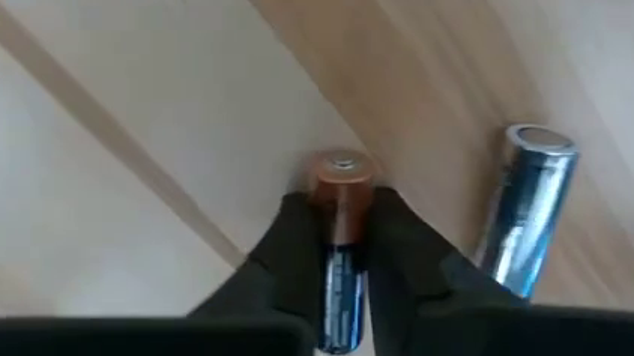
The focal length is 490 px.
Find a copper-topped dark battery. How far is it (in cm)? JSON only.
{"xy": [341, 168], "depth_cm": 9.5}
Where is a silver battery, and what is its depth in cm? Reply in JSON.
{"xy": [538, 155], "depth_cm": 9.0}
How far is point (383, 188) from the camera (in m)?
0.10
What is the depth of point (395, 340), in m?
0.08
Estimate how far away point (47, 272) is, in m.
0.11
